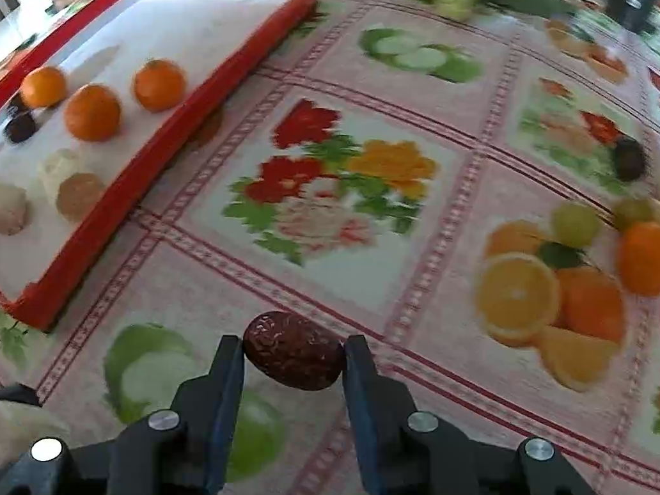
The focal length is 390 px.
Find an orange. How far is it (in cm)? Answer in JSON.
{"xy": [94, 106], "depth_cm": 19.8}
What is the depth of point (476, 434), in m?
0.130
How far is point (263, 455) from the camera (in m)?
0.136
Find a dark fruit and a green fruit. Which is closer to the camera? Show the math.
Dark fruit: at (300, 354), depth ≈ 11.2 cm
Green fruit: at (573, 222), depth ≈ 15.4 cm
Comparison: 11.2 < 15.4
Closer: dark fruit
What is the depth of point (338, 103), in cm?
21.5
